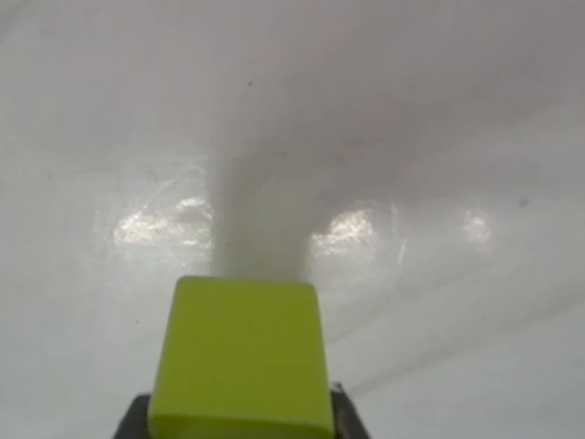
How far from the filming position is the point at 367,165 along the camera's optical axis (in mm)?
114

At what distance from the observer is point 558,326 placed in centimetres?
13.3

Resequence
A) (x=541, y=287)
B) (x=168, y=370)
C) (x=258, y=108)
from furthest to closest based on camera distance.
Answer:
1. (x=541, y=287)
2. (x=258, y=108)
3. (x=168, y=370)

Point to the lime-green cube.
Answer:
(242, 378)

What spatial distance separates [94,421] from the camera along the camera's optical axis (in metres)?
0.161

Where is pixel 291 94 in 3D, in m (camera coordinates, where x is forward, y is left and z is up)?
(0.105, 0.001, 0.026)

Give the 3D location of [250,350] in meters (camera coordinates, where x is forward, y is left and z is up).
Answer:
(0.091, 0.008, -0.021)

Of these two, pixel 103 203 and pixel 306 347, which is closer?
pixel 306 347

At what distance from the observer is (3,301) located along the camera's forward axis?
13.8cm

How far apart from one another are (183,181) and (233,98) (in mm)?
24

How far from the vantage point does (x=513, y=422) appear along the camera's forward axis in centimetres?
15.1

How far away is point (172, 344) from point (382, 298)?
0.198ft

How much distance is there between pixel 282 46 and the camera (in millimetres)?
100

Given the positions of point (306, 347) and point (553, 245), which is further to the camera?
point (553, 245)

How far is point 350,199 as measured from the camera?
0.118m

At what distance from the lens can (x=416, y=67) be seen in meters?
0.102

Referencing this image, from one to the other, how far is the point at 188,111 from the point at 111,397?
0.307 feet

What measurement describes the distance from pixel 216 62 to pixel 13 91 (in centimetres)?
4.9
